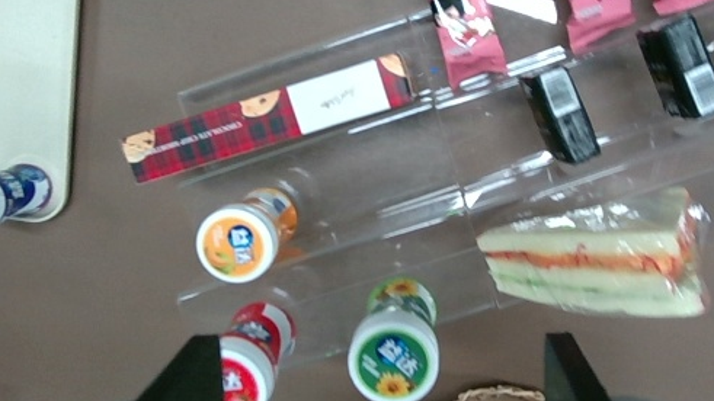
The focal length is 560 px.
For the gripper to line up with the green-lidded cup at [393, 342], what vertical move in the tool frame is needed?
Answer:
Down 8.6cm
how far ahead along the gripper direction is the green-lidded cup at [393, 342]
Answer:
17.0cm
